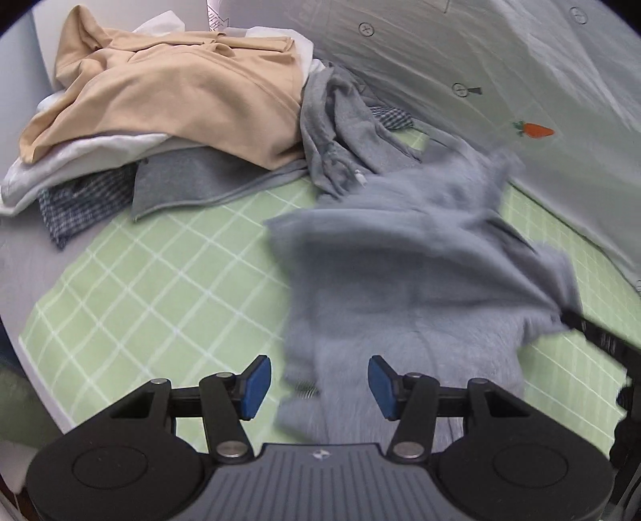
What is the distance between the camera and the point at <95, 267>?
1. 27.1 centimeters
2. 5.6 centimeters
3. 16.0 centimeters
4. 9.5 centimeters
1
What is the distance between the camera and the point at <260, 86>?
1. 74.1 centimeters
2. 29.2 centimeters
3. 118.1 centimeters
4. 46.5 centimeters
2
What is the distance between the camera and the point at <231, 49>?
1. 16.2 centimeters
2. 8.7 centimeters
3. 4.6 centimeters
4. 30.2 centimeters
4
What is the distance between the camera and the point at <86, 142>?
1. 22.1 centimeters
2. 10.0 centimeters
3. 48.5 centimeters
1
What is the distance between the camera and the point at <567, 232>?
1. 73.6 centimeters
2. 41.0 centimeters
2
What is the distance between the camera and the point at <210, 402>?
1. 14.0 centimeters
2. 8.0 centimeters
2
